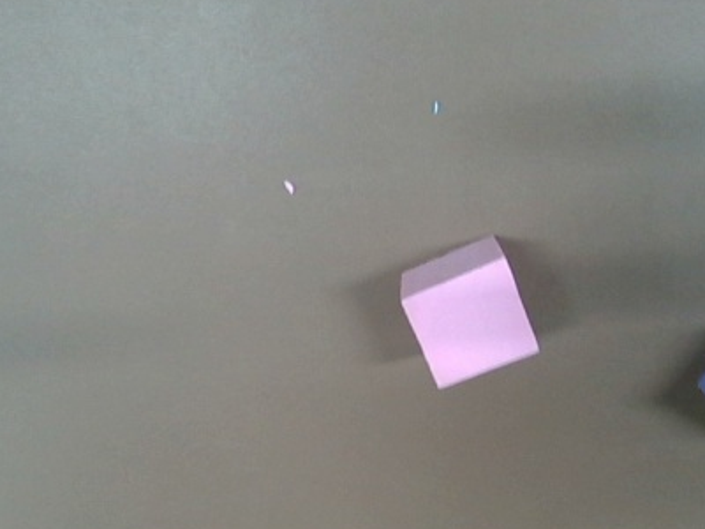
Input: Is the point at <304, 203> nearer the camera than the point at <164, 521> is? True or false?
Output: true
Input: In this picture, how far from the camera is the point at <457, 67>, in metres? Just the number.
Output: 0.409
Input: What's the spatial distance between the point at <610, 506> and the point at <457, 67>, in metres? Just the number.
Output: 0.321
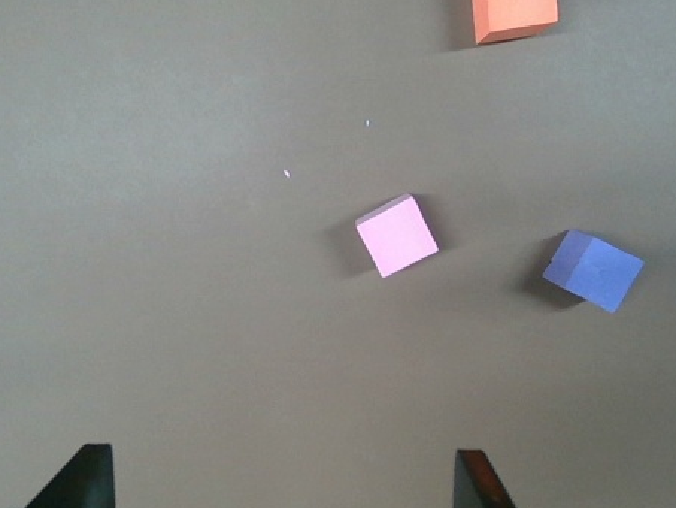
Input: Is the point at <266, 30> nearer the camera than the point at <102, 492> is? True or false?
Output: false
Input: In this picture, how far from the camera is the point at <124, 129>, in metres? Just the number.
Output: 0.616
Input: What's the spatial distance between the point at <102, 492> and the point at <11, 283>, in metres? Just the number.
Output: 0.596
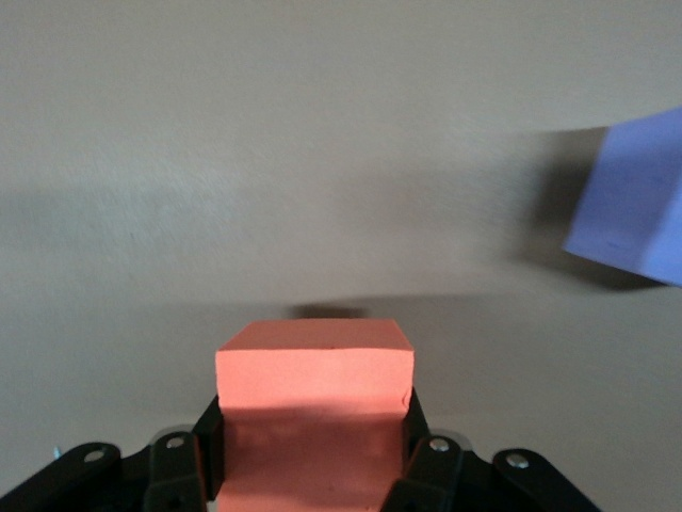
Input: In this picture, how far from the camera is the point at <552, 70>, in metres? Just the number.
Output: 0.188
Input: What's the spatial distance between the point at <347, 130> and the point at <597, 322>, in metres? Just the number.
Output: 0.156
